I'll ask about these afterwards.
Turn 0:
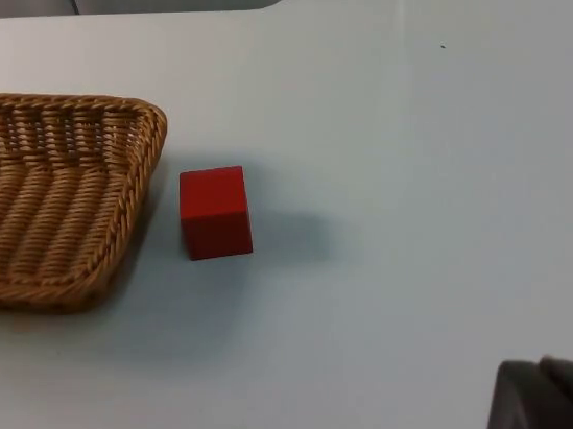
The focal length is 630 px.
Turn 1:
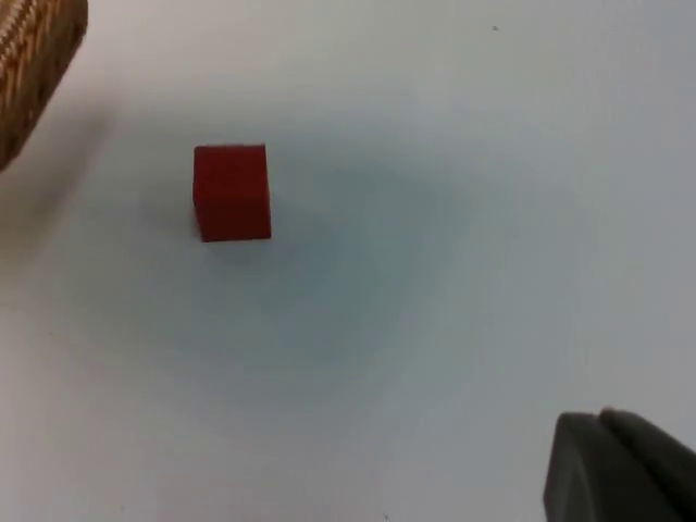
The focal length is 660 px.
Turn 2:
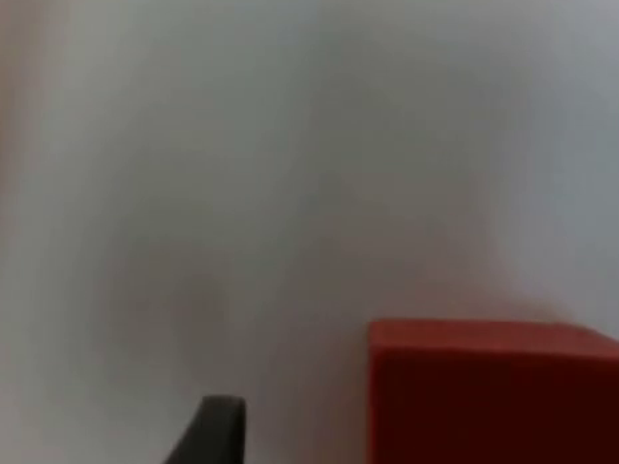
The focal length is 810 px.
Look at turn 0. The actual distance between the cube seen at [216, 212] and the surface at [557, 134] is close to 32.3 cm.
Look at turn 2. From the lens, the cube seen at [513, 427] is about 14.0 cm away.
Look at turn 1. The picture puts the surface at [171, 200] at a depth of 49.6 cm.
